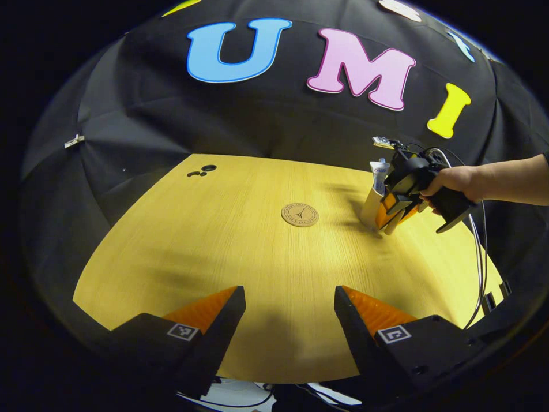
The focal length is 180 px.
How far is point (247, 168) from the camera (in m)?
0.61
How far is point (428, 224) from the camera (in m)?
0.49
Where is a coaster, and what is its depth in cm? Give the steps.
Location: (300, 214)
Edges: (281, 214), (318, 214)
Size in the image = 318 − 281 = 37 px
True size ≈ 9.3 cm
Depth = focal length × true size / size in the image = 180 × 9.3 / 37 = 45.2 cm
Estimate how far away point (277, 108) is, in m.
0.52
